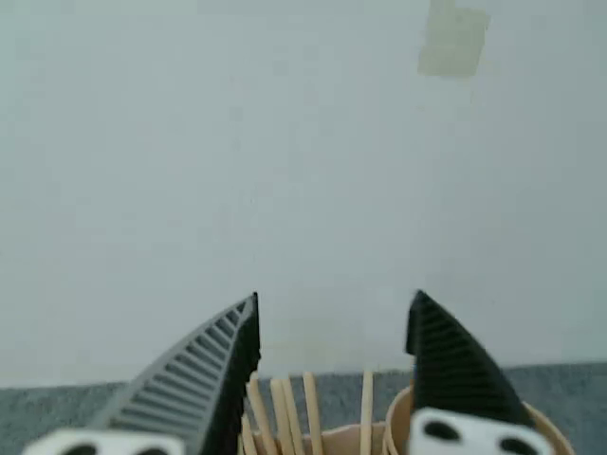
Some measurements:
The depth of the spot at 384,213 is 0.449m.
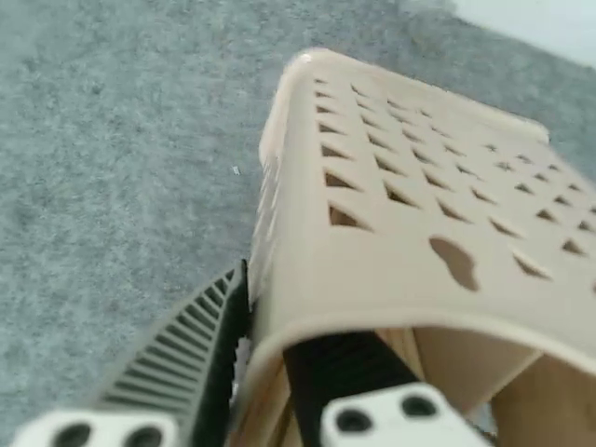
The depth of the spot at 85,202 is 0.230m.
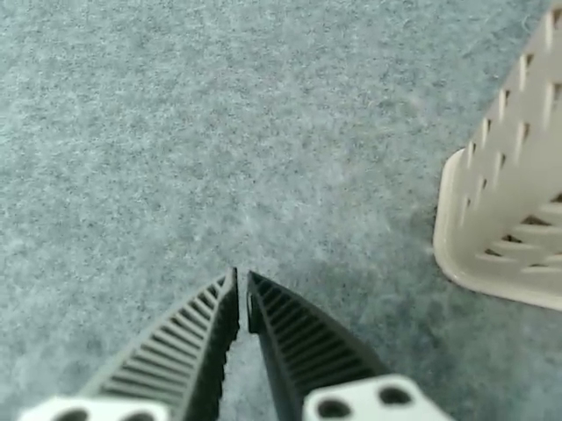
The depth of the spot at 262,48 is 0.223m.
